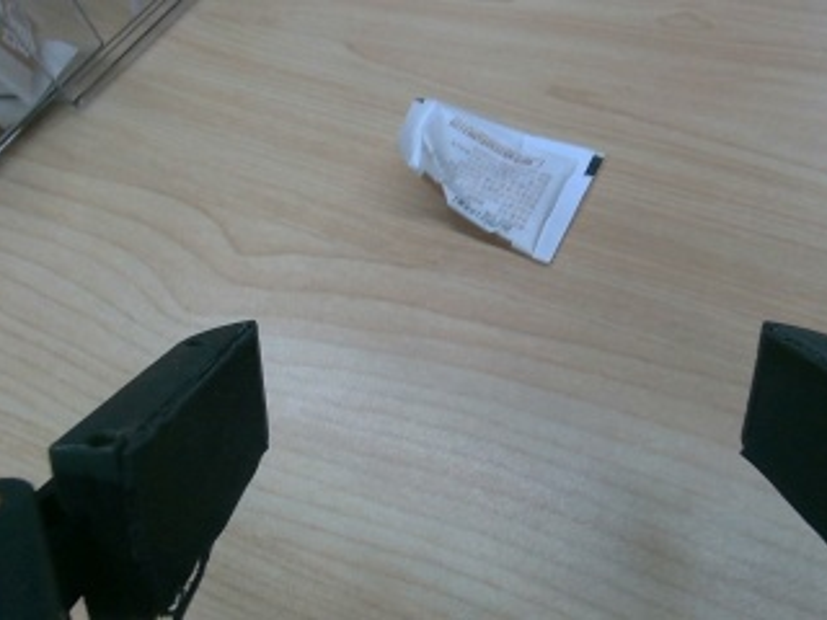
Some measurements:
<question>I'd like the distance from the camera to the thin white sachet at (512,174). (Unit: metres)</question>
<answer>0.184 m.</answer>
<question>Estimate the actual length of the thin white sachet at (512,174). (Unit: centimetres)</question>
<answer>6.1 cm.</answer>
